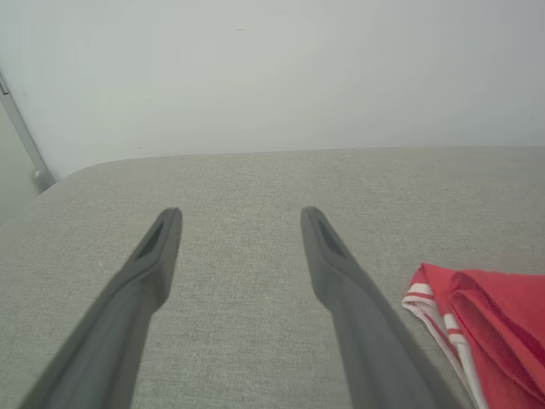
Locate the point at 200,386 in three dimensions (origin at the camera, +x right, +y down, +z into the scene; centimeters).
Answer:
(-4.4, 11.2, 18.3)

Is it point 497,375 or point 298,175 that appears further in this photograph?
point 298,175

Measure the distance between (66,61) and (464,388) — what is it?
811mm

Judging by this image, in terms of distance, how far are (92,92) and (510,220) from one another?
2.505 ft

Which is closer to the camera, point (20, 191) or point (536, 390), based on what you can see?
point (536, 390)

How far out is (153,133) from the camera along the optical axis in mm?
689

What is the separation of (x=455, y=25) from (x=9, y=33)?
0.882m

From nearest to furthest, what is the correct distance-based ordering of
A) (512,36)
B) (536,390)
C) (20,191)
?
(536,390) < (512,36) < (20,191)

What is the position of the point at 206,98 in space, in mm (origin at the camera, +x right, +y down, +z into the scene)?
(-141, -227, 629)

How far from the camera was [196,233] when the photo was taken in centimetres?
29.5

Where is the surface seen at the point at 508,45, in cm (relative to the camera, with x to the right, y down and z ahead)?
(42.3, -28.5, 53.7)

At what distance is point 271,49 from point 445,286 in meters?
0.515

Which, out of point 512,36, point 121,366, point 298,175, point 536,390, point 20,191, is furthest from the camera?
point 20,191

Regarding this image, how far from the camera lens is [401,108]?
613 mm

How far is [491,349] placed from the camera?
0.169 m

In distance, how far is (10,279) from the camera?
268 millimetres

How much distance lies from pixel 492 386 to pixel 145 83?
2.291 feet

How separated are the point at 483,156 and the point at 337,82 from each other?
0.297m

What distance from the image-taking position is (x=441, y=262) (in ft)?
0.817

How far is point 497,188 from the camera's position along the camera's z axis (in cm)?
33.3

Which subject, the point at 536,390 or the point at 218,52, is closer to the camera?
the point at 536,390

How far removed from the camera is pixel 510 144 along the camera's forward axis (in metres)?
0.640

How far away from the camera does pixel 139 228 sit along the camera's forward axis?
0.310 metres
